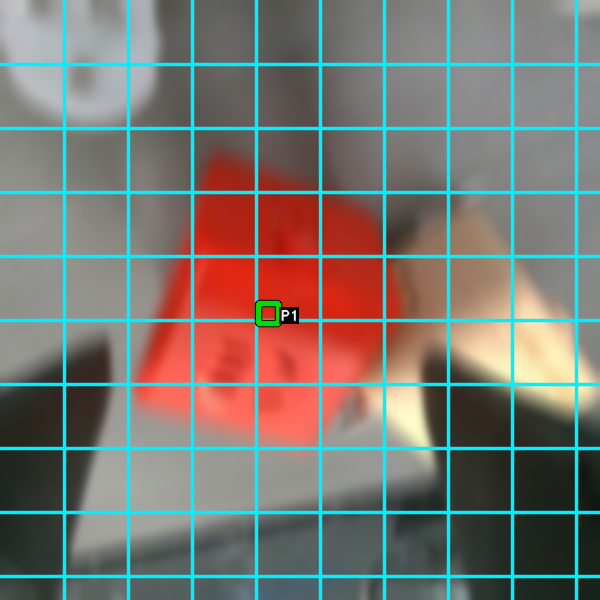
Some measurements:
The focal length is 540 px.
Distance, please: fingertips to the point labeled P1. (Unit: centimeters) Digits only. 1.7
